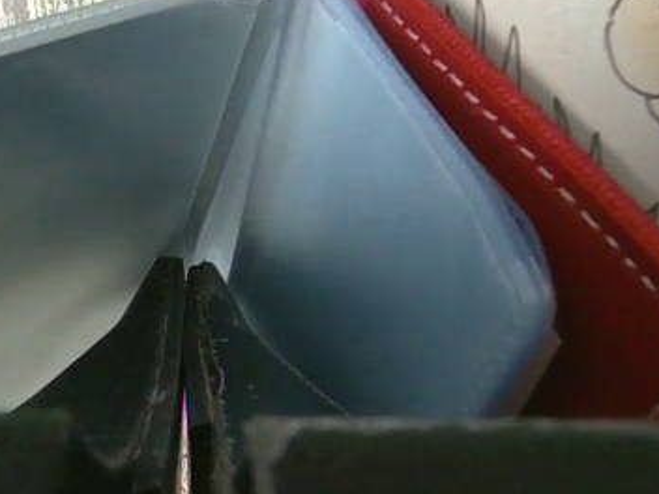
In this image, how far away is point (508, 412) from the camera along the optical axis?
8.5 cm

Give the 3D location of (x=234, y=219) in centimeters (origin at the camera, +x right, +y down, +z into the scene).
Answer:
(-1.5, -0.4, 12.6)

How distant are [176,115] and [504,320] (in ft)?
0.18

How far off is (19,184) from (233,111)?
33 millimetres

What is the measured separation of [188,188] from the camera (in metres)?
0.12

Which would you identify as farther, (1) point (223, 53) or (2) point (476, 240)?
(1) point (223, 53)

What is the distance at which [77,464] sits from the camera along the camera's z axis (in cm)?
3.6

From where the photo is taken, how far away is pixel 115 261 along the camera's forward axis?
0.404 feet

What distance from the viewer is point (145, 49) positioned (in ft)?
0.33

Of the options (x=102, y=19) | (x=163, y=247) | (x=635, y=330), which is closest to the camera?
(x=635, y=330)

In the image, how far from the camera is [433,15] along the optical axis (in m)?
0.09

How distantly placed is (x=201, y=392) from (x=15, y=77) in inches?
1.68

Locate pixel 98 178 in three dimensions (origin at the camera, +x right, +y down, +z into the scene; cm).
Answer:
(-3.2, -1.0, 11.0)

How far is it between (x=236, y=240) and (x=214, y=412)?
52 millimetres

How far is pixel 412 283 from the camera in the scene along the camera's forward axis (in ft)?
0.30

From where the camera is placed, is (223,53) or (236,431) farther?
(223,53)

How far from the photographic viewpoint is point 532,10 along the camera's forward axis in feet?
0.27

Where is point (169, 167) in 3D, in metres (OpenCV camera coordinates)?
(-0.024, -0.012, 0.118)

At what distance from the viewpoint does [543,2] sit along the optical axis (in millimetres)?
81

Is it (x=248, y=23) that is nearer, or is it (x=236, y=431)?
(x=236, y=431)

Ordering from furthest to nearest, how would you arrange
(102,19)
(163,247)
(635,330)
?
(163,247) > (102,19) > (635,330)

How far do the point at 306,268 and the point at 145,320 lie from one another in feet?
0.07

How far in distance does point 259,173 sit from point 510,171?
0.148ft
